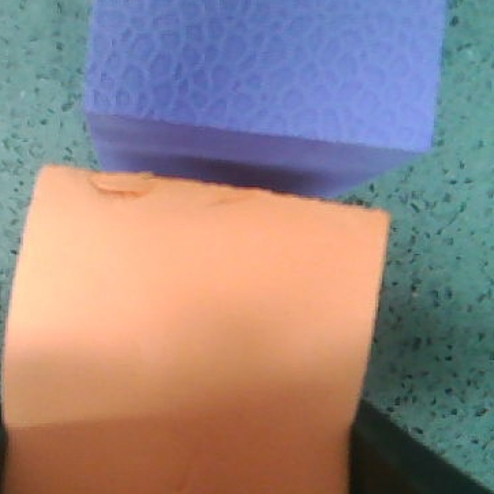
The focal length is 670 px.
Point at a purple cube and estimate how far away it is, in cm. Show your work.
Pixel: (288, 93)
Opposite edges: (85, 95), (436, 95)
Size in the image = 436 - 85 = 351 px
Actual size ≈ 6.0 cm
Distance from the camera = focal length · actual size / size in the image = 670 · 6.0 / 351 = 11.5 cm
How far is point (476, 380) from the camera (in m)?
0.176
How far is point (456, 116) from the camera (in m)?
0.176
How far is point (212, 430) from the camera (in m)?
0.102
